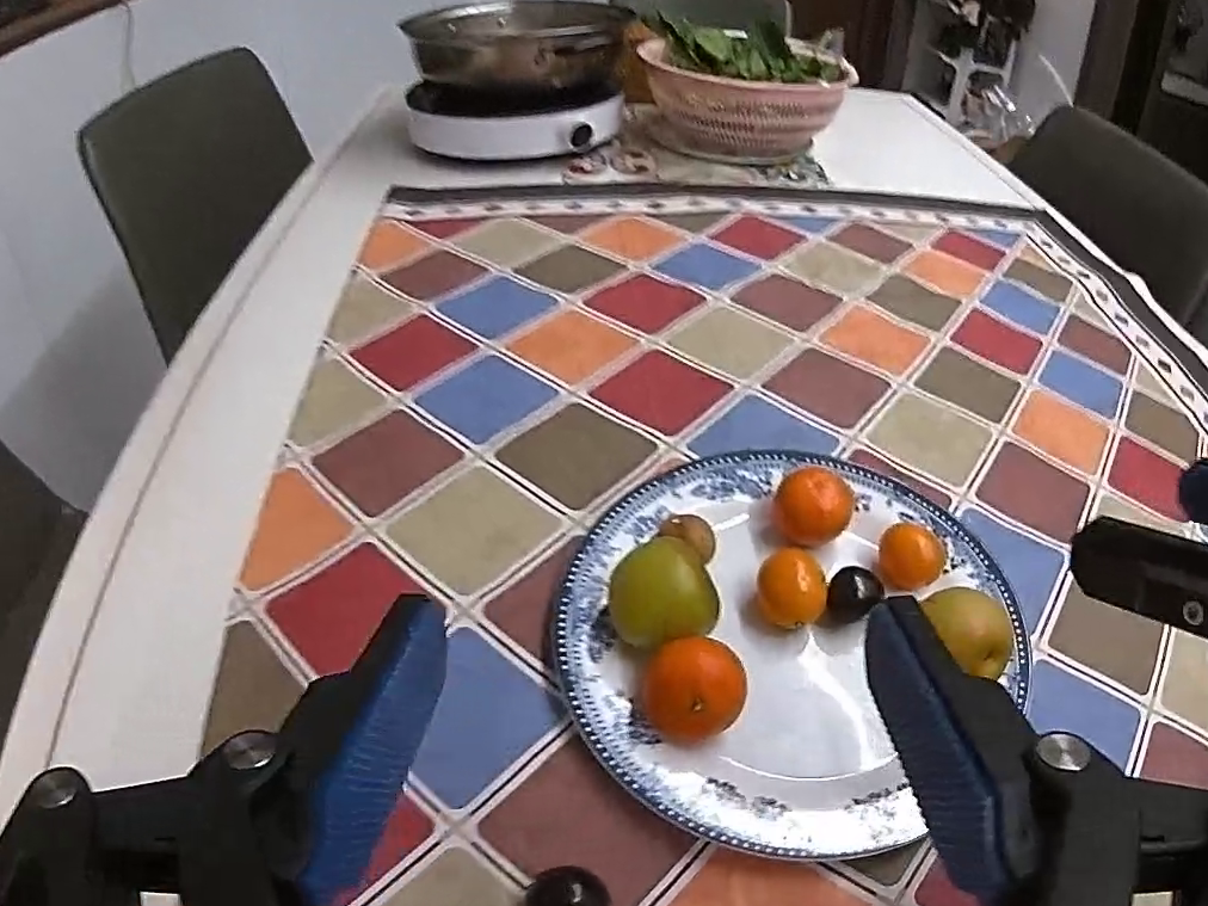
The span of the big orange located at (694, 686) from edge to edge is 4.1 cm.
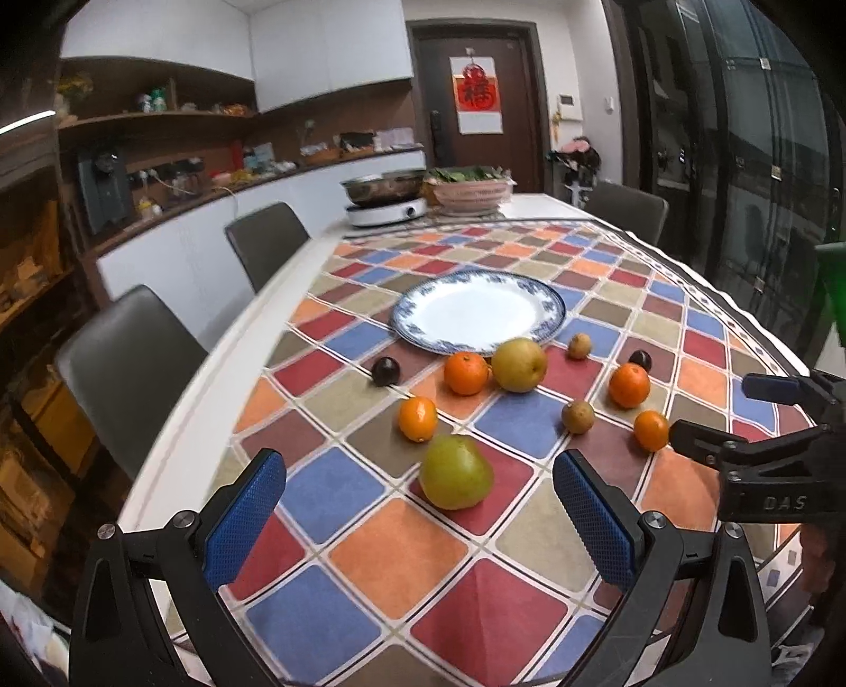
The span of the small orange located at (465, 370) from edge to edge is 3.9 cm.
